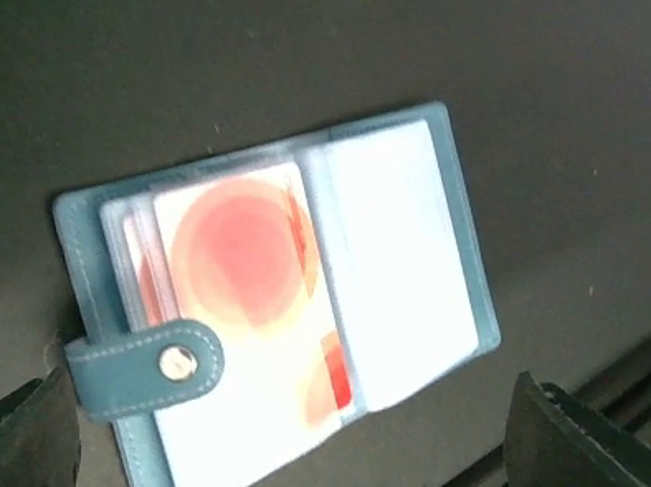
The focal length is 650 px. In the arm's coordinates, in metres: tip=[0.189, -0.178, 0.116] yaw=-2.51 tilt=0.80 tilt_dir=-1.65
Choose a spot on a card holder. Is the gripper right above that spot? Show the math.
Card holder: pixel (278, 291)
Going straight down, the gripper lands at: (108, 353)
Error right in the picture: about 0.059 m
Error up in the picture: about 0.015 m
Picture right, in the arm's axes = (cos(yaw), sin(yaw)) = (cos(-2.51), sin(-2.51)) = (-0.807, -0.590)
Picture up, in the arm's axes = (-sin(yaw), cos(yaw)) = (0.590, -0.807)
Move = error right * picture right + error up * picture up = 0.059 * (-0.807, -0.590) + 0.015 * (0.590, -0.807) = (-0.039, -0.047) m
New position = tip + move = (0.189, -0.178) + (-0.039, -0.047) = (0.150, -0.225) m
Length of the move = sqrt((-0.039)^2 + (-0.047)^2) = 0.061 m
Lined up (within 0.02 m)? 0.061 >= 0.02, so no
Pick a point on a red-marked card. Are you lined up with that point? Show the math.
Red-marked card: pixel (238, 235)
Going straight down, the gripper lands at: (108, 353)
Error right in the picture: about 0.044 m
Error up in the picture: about 0.033 m
Picture right, in the arm's axes = (cos(yaw), sin(yaw)) = (cos(-2.51), sin(-2.51)) = (-0.807, -0.590)
Picture up, in the arm's axes = (-sin(yaw), cos(yaw)) = (0.590, -0.807)
Move = error right * picture right + error up * picture up = 0.044 * (-0.807, -0.590) + 0.033 * (0.590, -0.807) = (-0.016, -0.053) m
New position = tip + move = (0.189, -0.178) + (-0.016, -0.053) = (0.173, -0.231) m
Length of the move = sqrt((-0.016)^2 + (-0.053)^2) = 0.055 m
Lined up (within 0.02 m)? 0.055 >= 0.02, so no
